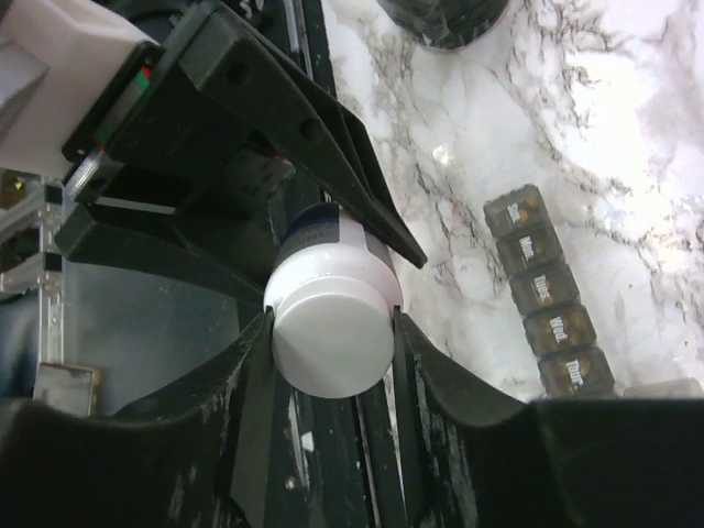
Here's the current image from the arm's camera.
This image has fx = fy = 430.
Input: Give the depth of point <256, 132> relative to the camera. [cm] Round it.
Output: 18 centimetres.
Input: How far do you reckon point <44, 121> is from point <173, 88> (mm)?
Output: 39 millimetres.
